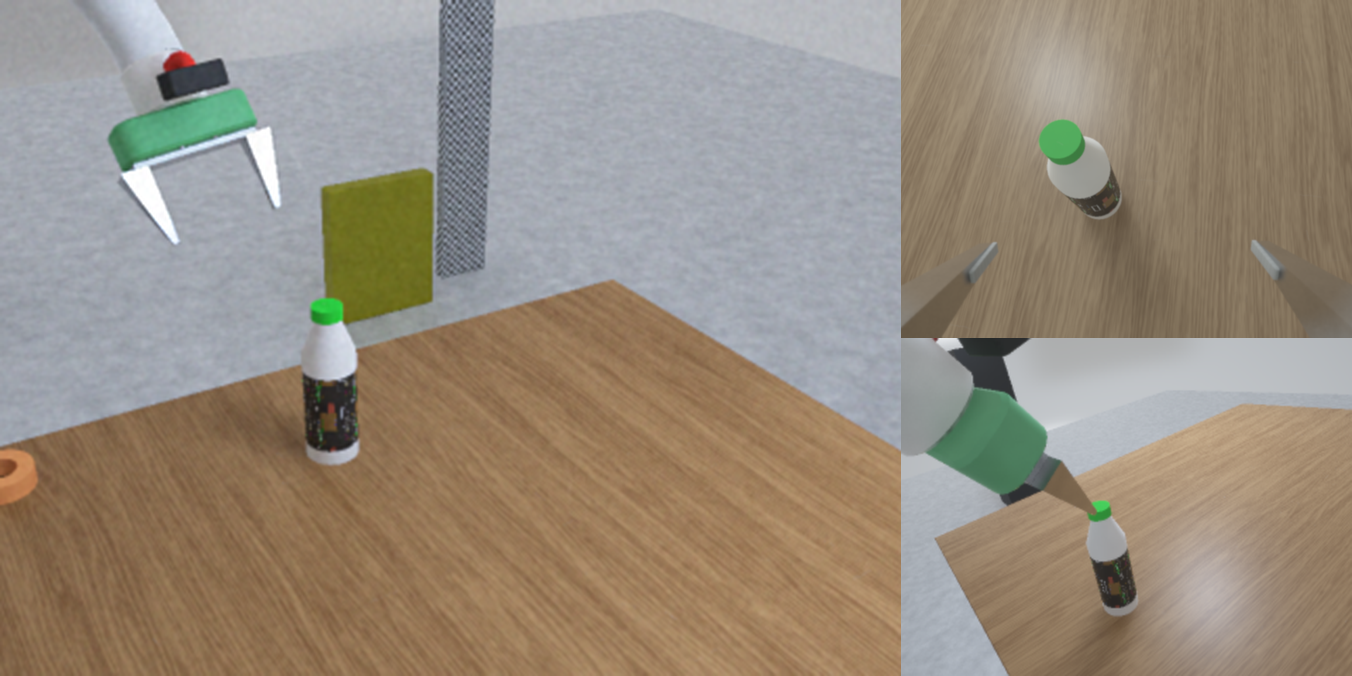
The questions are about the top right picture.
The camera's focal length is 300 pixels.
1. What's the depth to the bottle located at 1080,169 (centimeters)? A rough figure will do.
23
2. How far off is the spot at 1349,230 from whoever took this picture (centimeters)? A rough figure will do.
32
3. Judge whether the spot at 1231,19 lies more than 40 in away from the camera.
No.
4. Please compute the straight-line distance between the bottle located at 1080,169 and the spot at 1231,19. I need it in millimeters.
353
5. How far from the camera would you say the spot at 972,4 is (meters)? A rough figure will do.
0.49
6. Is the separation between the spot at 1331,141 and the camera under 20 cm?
No.
